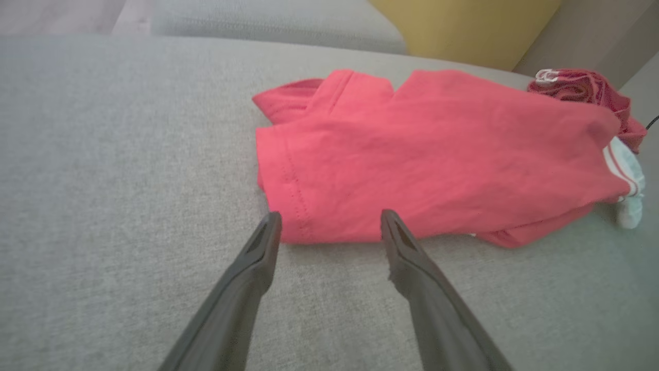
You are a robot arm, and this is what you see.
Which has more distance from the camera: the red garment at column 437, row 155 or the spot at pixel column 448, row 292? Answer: The red garment at column 437, row 155.
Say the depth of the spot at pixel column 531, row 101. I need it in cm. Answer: 19 centimetres.
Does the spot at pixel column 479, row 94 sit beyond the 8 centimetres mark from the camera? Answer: Yes.
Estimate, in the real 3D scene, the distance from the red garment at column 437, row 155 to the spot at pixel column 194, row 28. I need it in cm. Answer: 50 centimetres.
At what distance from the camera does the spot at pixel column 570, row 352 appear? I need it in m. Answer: 0.15 metres.
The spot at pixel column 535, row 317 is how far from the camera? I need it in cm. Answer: 16 centimetres.
